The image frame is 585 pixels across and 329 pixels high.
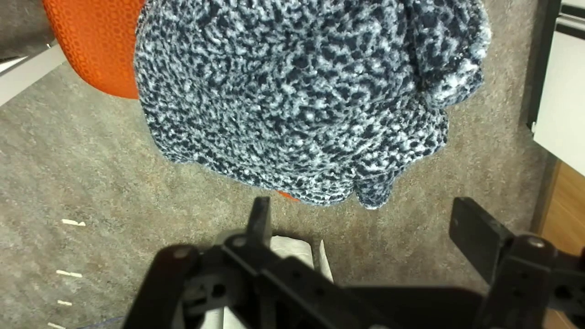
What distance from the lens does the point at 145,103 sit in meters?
0.413

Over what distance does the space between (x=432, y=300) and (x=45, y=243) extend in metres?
2.068

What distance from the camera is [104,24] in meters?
0.724

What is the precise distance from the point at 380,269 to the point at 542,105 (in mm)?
1216

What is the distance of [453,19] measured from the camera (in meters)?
0.240

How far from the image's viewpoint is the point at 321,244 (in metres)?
1.831

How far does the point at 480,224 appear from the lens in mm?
132

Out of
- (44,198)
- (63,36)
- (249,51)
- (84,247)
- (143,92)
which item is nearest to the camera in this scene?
(249,51)

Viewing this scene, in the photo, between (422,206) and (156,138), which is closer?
(156,138)

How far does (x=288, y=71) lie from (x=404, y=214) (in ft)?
5.535

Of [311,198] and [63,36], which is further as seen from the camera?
[63,36]

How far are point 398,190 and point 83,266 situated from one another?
170.6 cm

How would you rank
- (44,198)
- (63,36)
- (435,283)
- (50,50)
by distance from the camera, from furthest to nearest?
(435,283) > (44,198) > (50,50) > (63,36)

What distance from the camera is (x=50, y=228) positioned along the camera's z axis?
1629 millimetres

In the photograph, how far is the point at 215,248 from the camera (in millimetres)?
118

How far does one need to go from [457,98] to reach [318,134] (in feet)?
0.414

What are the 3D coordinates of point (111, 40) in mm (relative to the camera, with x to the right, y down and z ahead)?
(-402, -275, 742)

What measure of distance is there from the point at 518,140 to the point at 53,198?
7.209ft

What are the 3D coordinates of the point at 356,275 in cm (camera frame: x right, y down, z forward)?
(38.8, 68.1, 206.4)

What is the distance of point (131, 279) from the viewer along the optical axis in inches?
73.65

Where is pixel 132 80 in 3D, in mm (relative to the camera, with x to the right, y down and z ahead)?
(-384, -202, 801)

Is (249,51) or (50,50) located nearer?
(249,51)

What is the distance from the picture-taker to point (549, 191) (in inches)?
67.31
